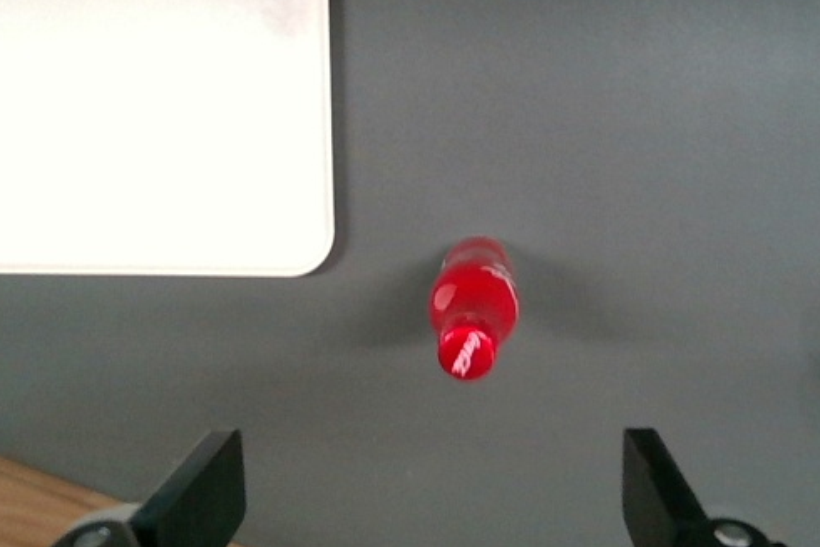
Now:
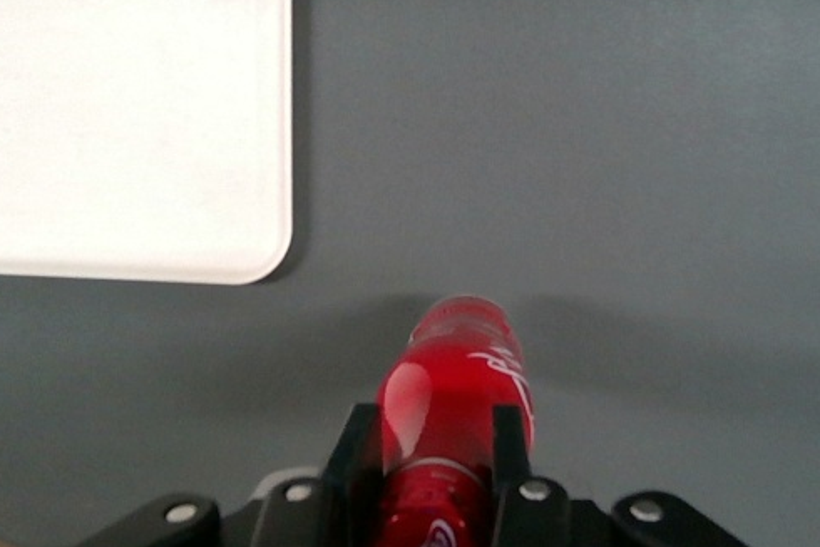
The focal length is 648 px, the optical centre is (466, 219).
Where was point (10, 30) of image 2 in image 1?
[110, 82]
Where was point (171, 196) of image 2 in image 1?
[238, 208]
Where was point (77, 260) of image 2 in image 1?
[164, 261]
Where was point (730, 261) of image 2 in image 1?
[685, 245]
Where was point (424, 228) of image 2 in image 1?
[439, 227]
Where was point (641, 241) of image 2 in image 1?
[613, 232]
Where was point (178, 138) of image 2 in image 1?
[242, 161]
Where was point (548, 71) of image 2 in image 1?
[533, 99]
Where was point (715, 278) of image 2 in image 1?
[674, 259]
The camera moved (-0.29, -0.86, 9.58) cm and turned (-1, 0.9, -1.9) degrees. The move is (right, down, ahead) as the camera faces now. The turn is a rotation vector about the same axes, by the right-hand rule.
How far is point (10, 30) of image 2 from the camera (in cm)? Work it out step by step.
Same point in image 1: (110, 82)
Lens distortion: small
With the camera's turn undone = (110, 82) rotated by (1, -0.9, 1.9) degrees = (100, 57)
Parallax in x = 100 - 10 = 90 px
Pixels from centre = 100 - 466 = -366 px
Depth = (focal length × move right - pixels from centre × move ahead) / parallax = (648 × (-0.29) - (-366) × 9.58) / 90 = (-187.92 - (-3506.28)) / 90 = 3318.36 / 90 = 36.9 cm
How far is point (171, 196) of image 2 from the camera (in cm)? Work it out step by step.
Same point in image 1: (238, 208)
Lens distortion: small
With the camera's turn undone = (238, 208) rotated by (1, -0.9, 1.9) degrees = (227, 189)
Parallax in x = 227 - 171 = 56 px
Pixels from centre = 227 - 466 = -239 px
Depth = (focal length × move right - pixels from centre × move ahead) / parallax = (648 × (-0.29) - (-239) × 9.58) / 56 = (-187.92 - (-2289.62)) / 56 = 2101.7 / 56 = 37.5 cm
